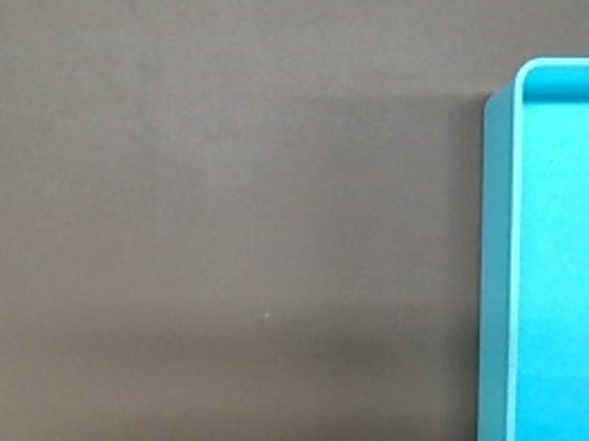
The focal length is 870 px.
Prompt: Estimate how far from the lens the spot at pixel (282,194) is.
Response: 56.8 cm

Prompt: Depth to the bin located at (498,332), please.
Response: 52.0 cm

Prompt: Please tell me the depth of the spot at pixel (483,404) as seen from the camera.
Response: 56.7 cm

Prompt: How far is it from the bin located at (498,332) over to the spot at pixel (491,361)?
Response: 2.5 cm

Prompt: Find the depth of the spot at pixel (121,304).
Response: 56.8 cm

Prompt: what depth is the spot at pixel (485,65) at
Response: 56.8 cm

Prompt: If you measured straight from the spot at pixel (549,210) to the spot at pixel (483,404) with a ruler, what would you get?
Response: 13.5 cm

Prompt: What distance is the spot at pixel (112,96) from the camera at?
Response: 56.0 cm

